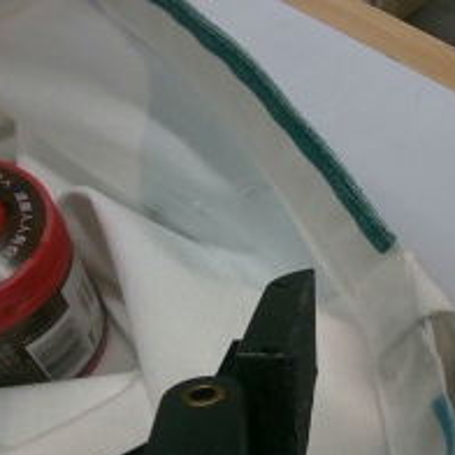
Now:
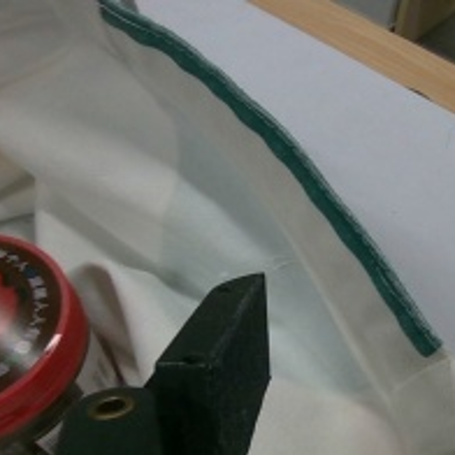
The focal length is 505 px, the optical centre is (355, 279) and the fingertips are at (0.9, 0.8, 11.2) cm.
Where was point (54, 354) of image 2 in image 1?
[40, 258]
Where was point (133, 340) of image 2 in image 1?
[113, 266]
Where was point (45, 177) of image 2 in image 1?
[23, 120]
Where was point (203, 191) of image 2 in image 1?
[177, 127]
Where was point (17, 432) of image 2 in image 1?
[7, 334]
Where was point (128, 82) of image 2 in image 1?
[100, 24]
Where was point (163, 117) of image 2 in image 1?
[133, 55]
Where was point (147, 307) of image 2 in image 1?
[126, 226]
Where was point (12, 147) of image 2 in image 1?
out of view
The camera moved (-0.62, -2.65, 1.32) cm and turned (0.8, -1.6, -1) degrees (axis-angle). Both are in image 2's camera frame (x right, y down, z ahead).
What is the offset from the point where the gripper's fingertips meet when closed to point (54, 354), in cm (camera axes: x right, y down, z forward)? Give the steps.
In image 1: (40, 258)
Lens distortion: small
Corrected for the turn = (40, 258) rotated by (-0.8, 1.6, 1) degrees = (60, 260)
Parallax in y = 260 - 354 = -94 px
Pixels from centre = 260 - 279 = -19 px
Depth = (focal length * move down - pixels from centre * move ahead) / parallax = (505 * (-2.65) - (-19) * 1.32) / (-94) = (-1338.25 - (-25.08)) / (-94) = -1313.17 / (-94) = 14.0 cm
Right of the camera = (x - centre x) * depth / focal length = (54 - 355) * 14.0 / 505 = -8.3 cm
Down from the camera = (y - centre y) * depth / focal length = (354 - 279) * 14.0 / 505 = 2.1 cm
Offset = (right, down, depth) - fingertips = (-8.3, 2.1, 14.0) - (0.9, 0.8, 11.2) = (-9.2, 1.3, 2.8) cm
If I closed now, would that point be between the fingertips? no
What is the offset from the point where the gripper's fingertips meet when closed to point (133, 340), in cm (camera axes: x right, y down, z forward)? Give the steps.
In image 1: (113, 266)
Lens distortion: small
Corrected for the turn = (113, 266) rotated by (-0.8, 1.6, 1) degrees = (130, 269)
Parallax in y = 269 - 340 = -71 px
Pixels from centre = 269 - 279 = -10 px
Depth = (focal length * move down - pixels from centre * move ahead) / parallax = (505 * (-2.65) - (-10) * 1.32) / (-71) = (-1338.25 - (-13.2)) / (-71) = -1325.05 / (-71) = 18.7 cm
Right of the camera = (x - centre x) * depth / focal length = (133 - 355) * 18.7 / 505 = -8.2 cm
Down from the camera = (y - centre y) * depth / focal length = (340 - 279) * 18.7 / 505 = 2.3 cm
Offset = (right, down, depth) - fingertips = (-8.2, 2.3, 18.7) - (0.9, 0.8, 11.2) = (-9.1, 1.5, 7.5) cm
If I closed now, would that point be between the fingertips? no
